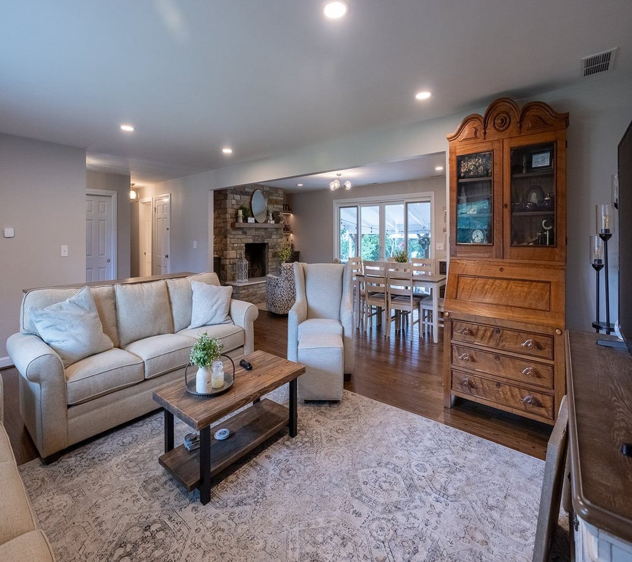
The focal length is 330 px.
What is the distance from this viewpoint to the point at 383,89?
2.56 m

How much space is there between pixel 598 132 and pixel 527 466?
7.84 feet

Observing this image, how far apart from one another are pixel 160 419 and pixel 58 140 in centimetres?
348

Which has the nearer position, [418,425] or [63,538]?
[63,538]

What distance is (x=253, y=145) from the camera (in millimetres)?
4078

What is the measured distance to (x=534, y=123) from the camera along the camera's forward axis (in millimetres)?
2451

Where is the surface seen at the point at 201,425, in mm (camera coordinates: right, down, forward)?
(-551, 697, 1606)

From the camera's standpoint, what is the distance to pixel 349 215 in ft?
26.3

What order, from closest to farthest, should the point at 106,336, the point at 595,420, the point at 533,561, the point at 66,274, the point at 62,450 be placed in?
the point at 595,420 → the point at 533,561 → the point at 62,450 → the point at 106,336 → the point at 66,274

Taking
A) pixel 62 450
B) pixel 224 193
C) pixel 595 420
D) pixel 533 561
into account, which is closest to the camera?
pixel 595 420

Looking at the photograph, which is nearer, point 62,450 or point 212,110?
point 62,450

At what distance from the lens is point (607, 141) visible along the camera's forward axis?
241cm

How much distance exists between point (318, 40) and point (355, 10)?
32 cm

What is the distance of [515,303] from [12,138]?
5244 millimetres

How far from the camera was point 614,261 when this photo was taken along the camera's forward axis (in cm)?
243

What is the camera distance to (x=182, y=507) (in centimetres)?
167

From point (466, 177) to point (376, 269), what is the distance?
2.40m

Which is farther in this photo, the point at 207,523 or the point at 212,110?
the point at 212,110

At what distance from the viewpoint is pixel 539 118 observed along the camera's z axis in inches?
95.6

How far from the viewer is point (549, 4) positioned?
5.33 feet

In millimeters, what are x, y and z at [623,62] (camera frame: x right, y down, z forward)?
(2006, -1427, 2168)

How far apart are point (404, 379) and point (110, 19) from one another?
3.35 metres

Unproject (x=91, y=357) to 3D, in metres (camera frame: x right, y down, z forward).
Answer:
(-1.60, 0.55, 2.38)
